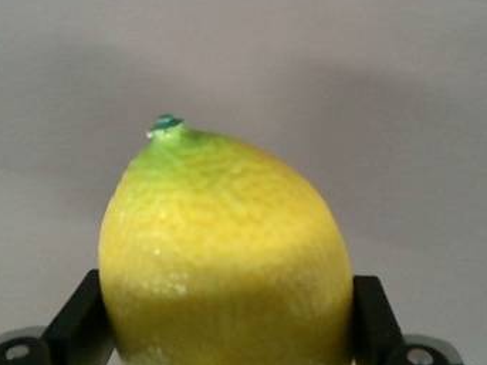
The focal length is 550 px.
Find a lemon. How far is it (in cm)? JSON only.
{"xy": [227, 274], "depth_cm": 11.9}
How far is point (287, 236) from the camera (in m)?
0.13
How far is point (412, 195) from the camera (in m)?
0.26
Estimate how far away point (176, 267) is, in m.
0.12
